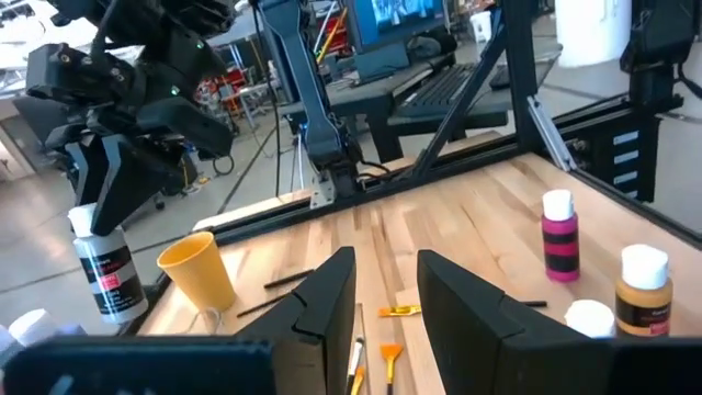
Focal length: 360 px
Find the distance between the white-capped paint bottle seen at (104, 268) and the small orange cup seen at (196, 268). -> about 226mm
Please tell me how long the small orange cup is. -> about 113mm
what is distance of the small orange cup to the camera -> about 499mm
